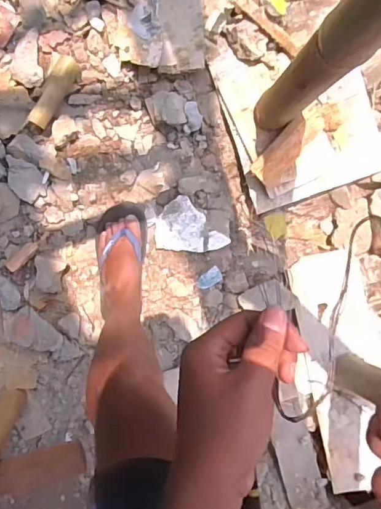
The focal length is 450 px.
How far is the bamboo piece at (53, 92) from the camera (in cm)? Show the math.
Endpoints: (72, 57), (37, 127)
True size ≈ 16.0 cm
Size in pixels = √((72 - 37)² + (127 - 57)²) = 78 px
Depth = focal length × true size / size in pixels = 450 × 16.0 / 78 = 92.3 cm
